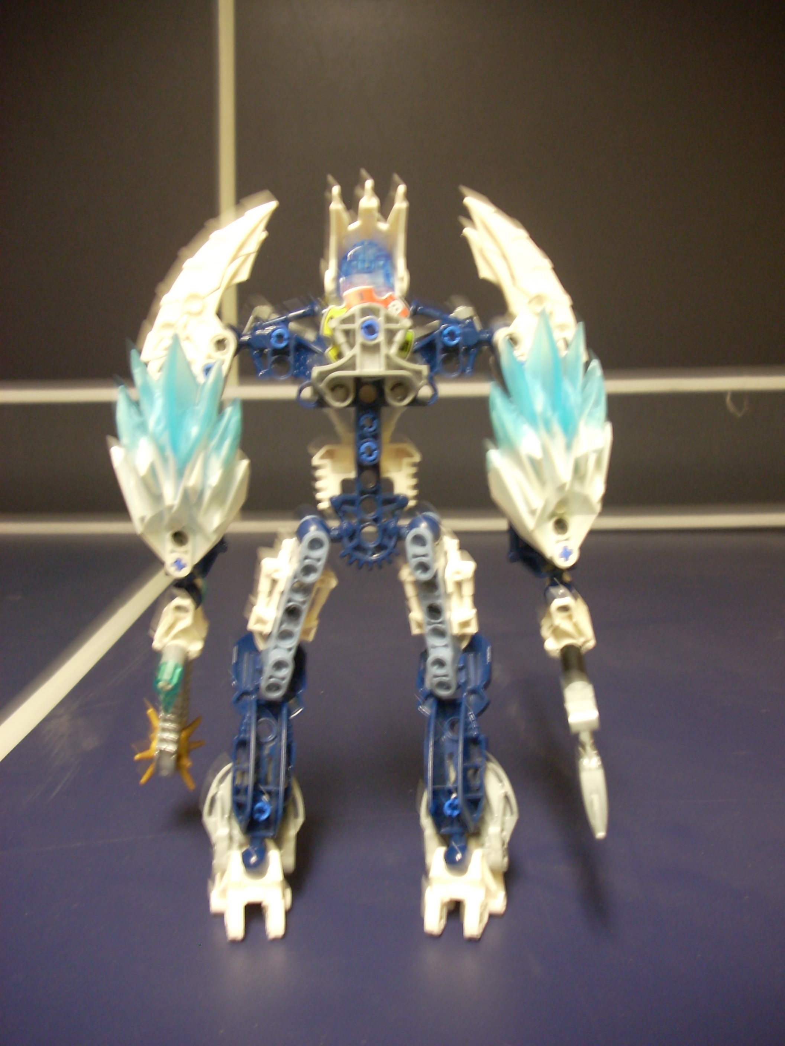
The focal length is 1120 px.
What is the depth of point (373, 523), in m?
0.265
